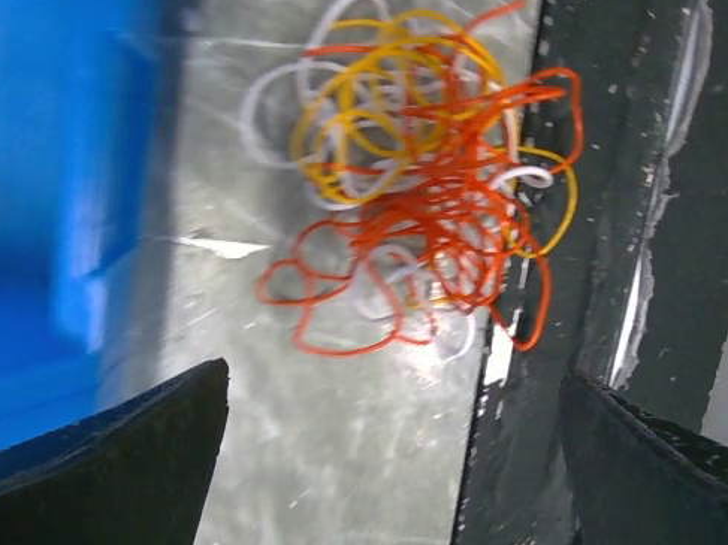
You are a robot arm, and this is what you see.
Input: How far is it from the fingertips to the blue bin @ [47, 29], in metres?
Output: 0.187 metres
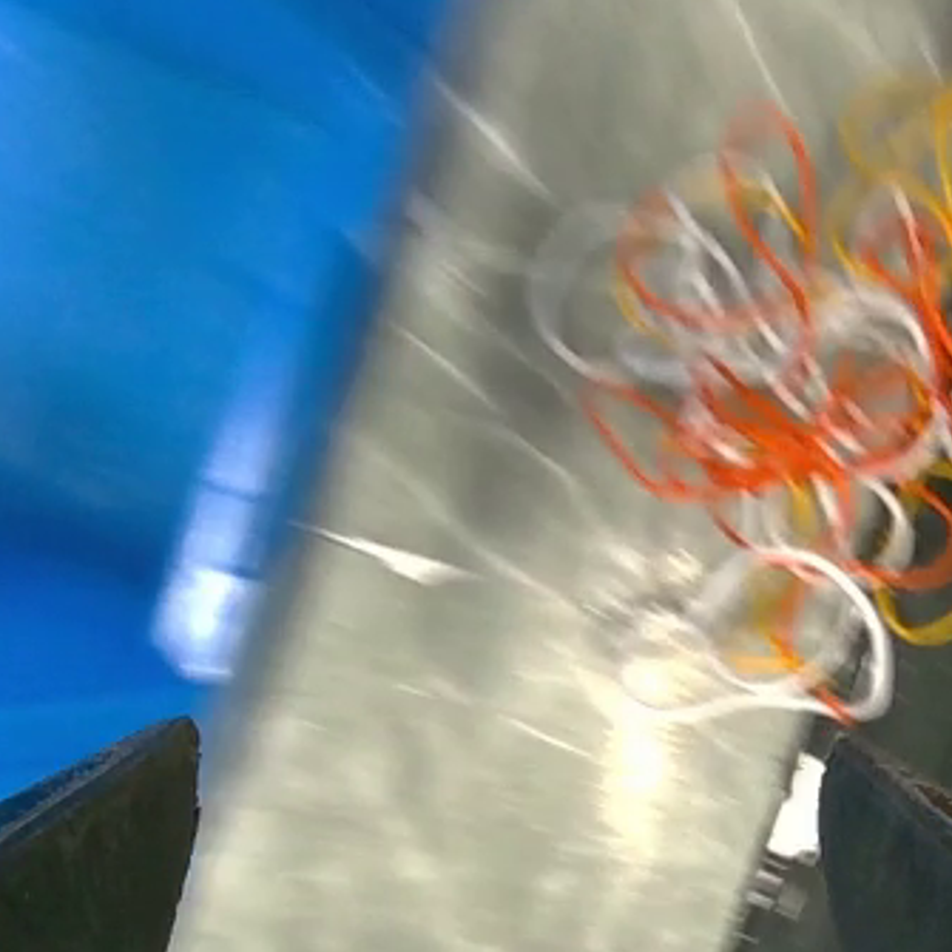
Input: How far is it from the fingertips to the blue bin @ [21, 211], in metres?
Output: 0.206 metres
